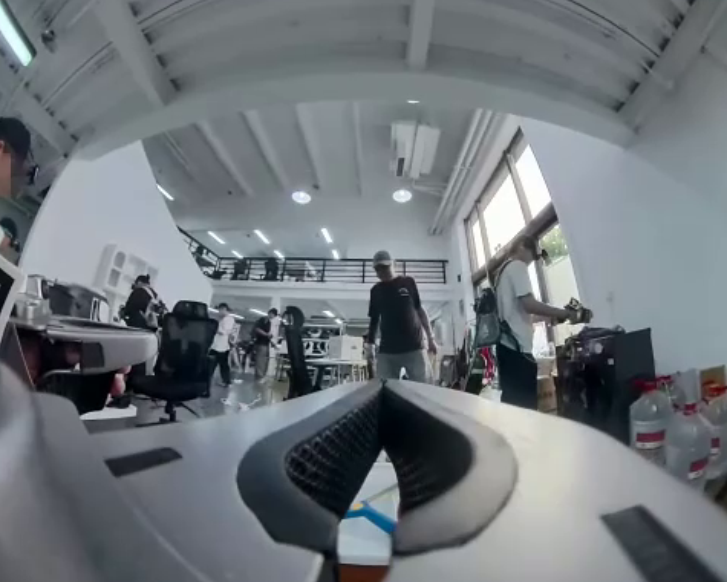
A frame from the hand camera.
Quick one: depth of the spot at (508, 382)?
131.2 centimeters
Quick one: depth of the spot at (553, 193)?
233.5 centimeters
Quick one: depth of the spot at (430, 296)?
680.3 centimeters
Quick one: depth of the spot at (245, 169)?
636.6 centimeters
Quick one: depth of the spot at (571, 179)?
196.8 centimeters
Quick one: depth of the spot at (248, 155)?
586.8 centimeters
